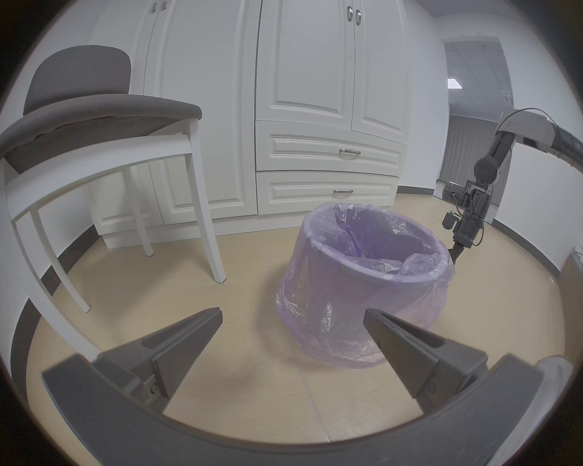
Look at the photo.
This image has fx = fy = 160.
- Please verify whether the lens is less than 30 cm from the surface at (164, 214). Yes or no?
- No.
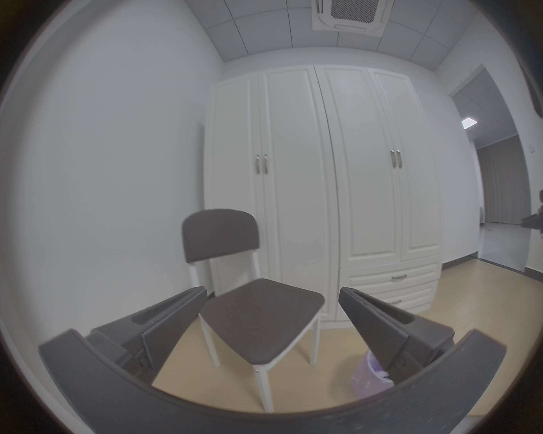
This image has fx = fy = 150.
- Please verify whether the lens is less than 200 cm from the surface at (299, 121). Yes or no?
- Yes.
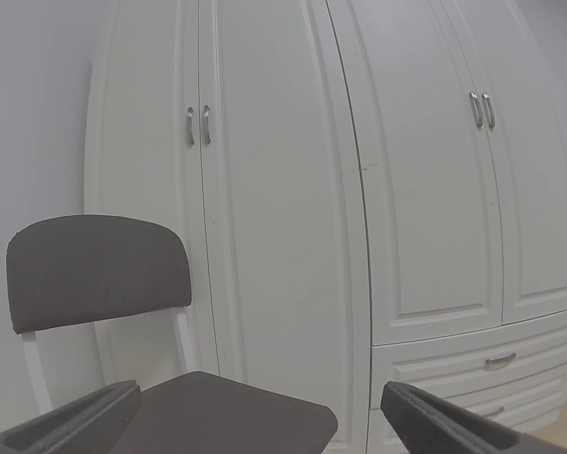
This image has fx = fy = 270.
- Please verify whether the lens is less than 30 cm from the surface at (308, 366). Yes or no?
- No.
